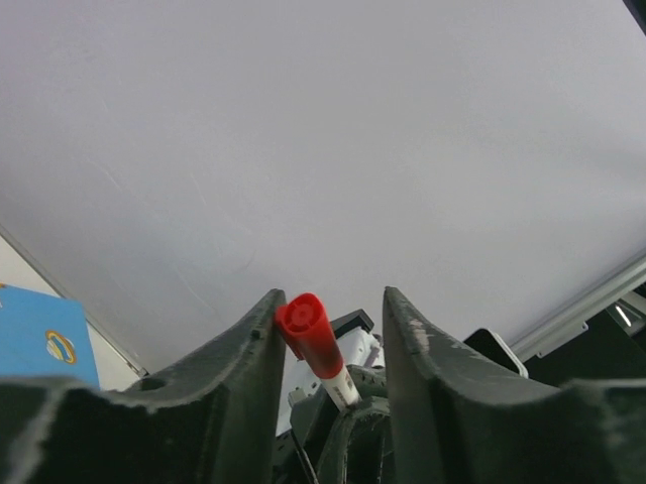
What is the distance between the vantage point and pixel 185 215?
28.71 inches

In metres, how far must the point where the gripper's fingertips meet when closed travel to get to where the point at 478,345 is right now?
0.180

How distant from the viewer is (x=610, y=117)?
0.637 meters

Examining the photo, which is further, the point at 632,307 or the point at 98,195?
the point at 632,307

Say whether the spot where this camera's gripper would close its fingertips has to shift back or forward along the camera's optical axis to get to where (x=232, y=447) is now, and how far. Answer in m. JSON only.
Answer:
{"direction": "back", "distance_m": 0.076}

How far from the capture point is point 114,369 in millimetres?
686

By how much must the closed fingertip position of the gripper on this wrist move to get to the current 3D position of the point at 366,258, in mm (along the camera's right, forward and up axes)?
(70, 575, -9)

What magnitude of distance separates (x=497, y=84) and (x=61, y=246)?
2.490 ft

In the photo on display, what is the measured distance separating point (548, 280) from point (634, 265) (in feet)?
0.444

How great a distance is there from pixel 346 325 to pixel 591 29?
549 millimetres

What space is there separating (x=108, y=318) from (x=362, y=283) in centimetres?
45.7

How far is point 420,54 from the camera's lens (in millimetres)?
638

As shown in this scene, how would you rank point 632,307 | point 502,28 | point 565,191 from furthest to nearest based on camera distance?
point 632,307
point 565,191
point 502,28

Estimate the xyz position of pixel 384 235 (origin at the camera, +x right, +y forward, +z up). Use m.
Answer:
(0.101, 0.711, 0.011)

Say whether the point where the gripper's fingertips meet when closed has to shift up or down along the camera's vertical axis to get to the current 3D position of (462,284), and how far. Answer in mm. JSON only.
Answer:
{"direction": "down", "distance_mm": 53}

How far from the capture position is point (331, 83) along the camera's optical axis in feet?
2.163

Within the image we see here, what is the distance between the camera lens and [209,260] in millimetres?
746

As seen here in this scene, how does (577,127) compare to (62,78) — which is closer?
(577,127)

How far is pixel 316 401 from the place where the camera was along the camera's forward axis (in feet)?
0.648

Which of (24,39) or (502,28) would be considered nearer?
(502,28)

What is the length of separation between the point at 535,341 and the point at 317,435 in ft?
2.112

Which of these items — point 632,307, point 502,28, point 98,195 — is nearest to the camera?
point 502,28

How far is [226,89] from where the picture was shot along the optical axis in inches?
26.54

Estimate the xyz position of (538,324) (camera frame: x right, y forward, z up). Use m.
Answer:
(0.371, 0.731, -0.141)

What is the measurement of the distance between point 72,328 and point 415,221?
549 millimetres

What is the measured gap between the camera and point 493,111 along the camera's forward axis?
0.650 meters

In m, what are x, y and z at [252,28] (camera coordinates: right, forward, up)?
(-0.103, 0.650, 0.317)
